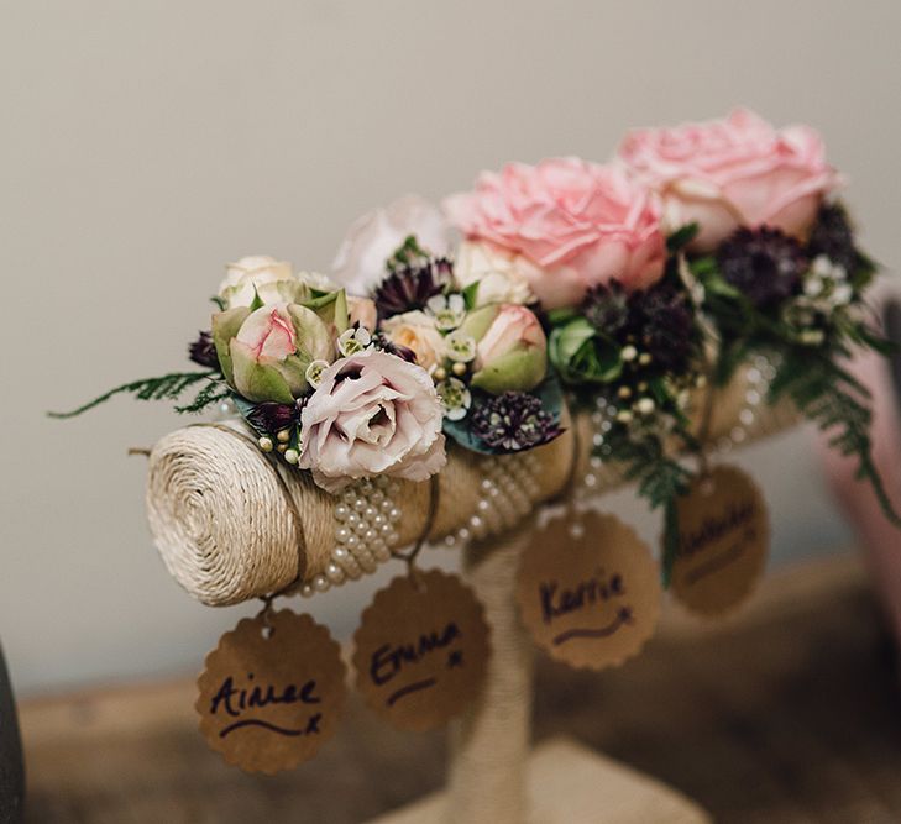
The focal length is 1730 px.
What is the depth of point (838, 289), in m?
0.727
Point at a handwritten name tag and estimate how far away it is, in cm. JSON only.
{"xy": [271, 692], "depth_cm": 62.9}
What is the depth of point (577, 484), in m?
0.697
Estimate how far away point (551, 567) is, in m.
0.695
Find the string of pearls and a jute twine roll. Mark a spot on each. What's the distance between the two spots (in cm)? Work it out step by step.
String of pearls: at (360, 533), depth ≈ 61.6 cm
Jute twine roll: at (296, 523), depth ≈ 59.4 cm
Gap across the image ≈ 2.2 cm
Depth gap = 61.6 − 59.4 = 2.2 cm
Straight-line distance = √(gap across the image² + depth gap²) = √(2.2² + 2.2²) = 3.1 cm
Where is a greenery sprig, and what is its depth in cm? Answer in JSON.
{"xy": [163, 392], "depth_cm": 61.4}
